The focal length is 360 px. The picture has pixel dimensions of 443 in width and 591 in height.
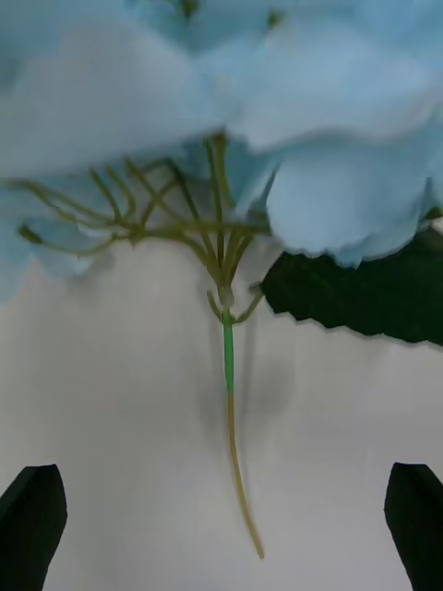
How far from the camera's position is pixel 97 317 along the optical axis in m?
0.15

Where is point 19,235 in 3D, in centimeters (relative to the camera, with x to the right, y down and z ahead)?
(-7.7, -2.4, 14.1)

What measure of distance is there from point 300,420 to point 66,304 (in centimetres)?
11.9

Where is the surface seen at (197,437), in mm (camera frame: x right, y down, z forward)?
(-9, 70, 180)

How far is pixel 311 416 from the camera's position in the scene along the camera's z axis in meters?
0.17

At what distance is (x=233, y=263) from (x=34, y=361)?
0.340 feet

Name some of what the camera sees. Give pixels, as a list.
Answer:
- blue flower (221, 101)

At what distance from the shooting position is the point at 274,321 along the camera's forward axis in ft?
0.49

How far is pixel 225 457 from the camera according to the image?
0.18m

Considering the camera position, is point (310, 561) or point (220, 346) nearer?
point (220, 346)

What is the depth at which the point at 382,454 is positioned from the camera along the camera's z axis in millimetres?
177

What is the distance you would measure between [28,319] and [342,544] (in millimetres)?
211

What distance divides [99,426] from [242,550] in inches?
4.73

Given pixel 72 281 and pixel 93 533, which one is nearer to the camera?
pixel 72 281

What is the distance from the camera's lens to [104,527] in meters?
0.21

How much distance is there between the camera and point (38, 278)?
0.490ft

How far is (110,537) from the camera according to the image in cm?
21.9
